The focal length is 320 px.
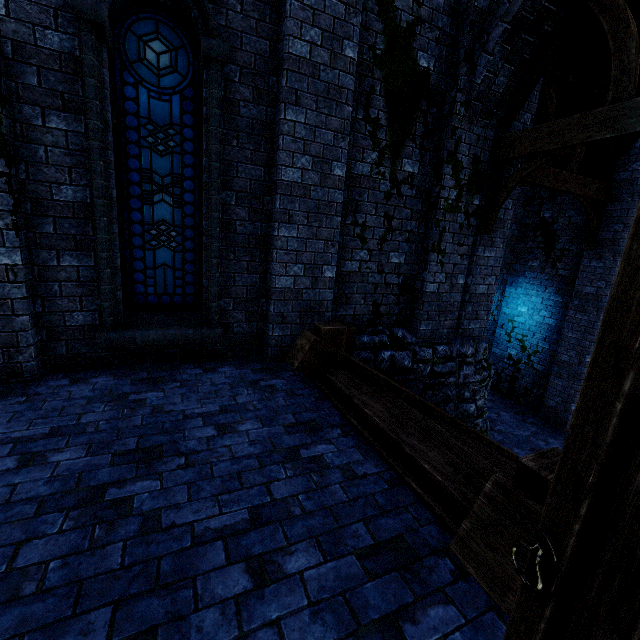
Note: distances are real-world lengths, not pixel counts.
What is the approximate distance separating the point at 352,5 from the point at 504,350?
36.2 feet

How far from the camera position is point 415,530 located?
2.24 metres

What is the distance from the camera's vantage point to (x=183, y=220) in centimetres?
466

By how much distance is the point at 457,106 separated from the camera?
17.2ft

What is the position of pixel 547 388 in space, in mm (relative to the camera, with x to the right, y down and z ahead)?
(7132, 2147, 10031)

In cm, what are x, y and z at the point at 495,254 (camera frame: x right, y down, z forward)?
(354, -132, 645)

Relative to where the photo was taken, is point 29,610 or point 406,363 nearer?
point 29,610

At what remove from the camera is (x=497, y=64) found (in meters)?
4.96

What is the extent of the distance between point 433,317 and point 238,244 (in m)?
3.87

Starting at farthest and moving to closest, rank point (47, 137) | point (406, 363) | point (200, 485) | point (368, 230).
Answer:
point (406, 363) → point (368, 230) → point (47, 137) → point (200, 485)

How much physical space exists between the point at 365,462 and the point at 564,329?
31.6 ft

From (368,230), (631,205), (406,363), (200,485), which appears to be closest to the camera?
(200,485)

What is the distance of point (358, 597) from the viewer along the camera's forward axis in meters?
1.78

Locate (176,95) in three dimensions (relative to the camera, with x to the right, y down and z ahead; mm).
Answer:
(-1906, -2982, 4250)

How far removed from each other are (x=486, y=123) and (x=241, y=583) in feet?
22.8

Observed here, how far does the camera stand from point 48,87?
3.42m

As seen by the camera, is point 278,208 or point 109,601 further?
point 278,208

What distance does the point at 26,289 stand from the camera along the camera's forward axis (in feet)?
11.9

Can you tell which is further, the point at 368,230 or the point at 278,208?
the point at 368,230

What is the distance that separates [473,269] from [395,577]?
224 inches

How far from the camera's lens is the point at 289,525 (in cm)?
219

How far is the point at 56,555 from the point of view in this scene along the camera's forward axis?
186 cm

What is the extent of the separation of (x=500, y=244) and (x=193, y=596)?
706 cm
